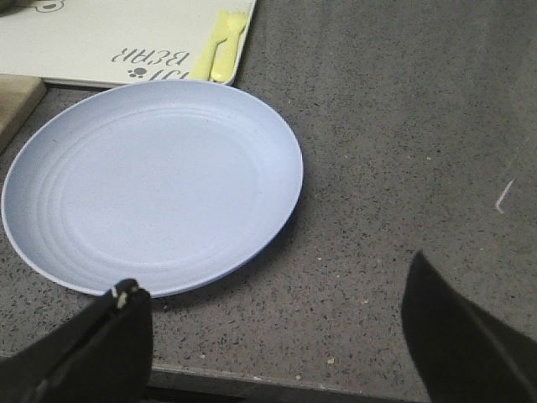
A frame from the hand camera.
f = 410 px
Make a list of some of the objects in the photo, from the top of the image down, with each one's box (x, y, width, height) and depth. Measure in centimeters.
1. yellow plastic fork: [188, 10, 41, 71], 46.3 cm
2. yellow plastic fork: [211, 12, 37, 70], 45.6 cm
3. light blue plate: [2, 81, 301, 216], 34.9 cm

